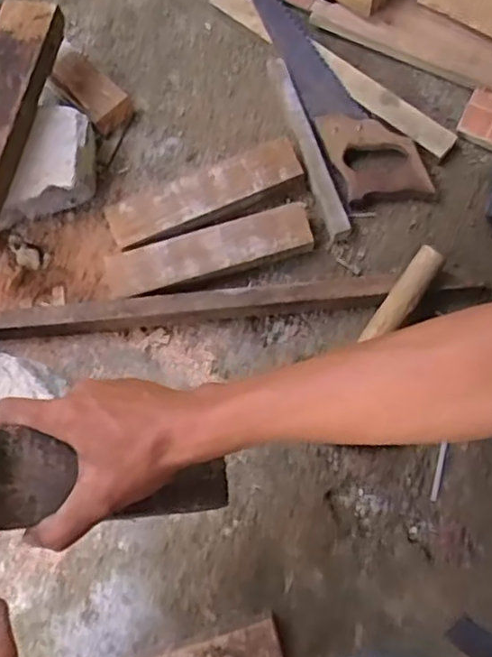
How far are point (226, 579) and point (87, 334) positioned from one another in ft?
0.946

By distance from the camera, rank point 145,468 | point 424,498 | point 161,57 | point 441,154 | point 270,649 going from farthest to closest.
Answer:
point 161,57, point 441,154, point 424,498, point 270,649, point 145,468

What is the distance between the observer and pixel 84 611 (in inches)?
26.27

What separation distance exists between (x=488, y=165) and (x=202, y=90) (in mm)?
363

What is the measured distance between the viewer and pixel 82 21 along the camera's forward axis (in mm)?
833

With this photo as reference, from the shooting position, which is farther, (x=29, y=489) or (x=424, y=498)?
(x=424, y=498)

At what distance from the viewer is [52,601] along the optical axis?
0.669 m

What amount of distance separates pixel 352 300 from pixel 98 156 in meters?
0.353

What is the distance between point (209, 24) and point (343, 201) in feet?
0.991

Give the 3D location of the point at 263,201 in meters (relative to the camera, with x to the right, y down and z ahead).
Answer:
(0.021, -0.146, 0.743)

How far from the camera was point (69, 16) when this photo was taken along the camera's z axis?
837 millimetres

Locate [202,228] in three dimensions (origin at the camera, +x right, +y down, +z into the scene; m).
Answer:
(-0.047, -0.112, 0.728)

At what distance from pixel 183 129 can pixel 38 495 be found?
20.05 inches

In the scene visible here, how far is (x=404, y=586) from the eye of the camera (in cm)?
65.1

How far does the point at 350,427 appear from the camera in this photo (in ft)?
1.339

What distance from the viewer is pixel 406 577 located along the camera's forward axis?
25.71 inches

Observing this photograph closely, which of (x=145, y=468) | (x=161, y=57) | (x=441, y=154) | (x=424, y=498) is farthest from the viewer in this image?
(x=161, y=57)

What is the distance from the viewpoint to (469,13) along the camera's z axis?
2.521 ft

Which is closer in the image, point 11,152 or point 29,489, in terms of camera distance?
point 29,489

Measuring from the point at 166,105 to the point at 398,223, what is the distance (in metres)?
0.323

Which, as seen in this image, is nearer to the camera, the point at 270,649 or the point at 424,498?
the point at 270,649

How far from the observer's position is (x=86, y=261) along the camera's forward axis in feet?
2.456

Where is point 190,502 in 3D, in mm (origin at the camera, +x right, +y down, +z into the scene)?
(-37, 119, 478)
